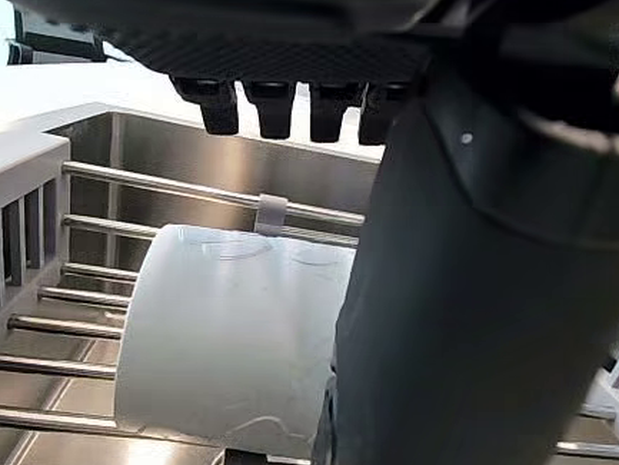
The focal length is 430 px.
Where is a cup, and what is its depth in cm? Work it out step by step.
Position in the image: (233, 335)
Endpoints: (210, 440), (249, 234)
Size in pixels = √((249 − 210)² + (440 − 234)²) = 210 px
Actual size ≈ 6.2 cm
Distance = focal length × actual size ÷ size in pixels = 430 × 6.2 ÷ 210 = 12.7 cm
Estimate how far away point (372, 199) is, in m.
0.062
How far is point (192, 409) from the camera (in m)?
0.117
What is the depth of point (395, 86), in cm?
9.0
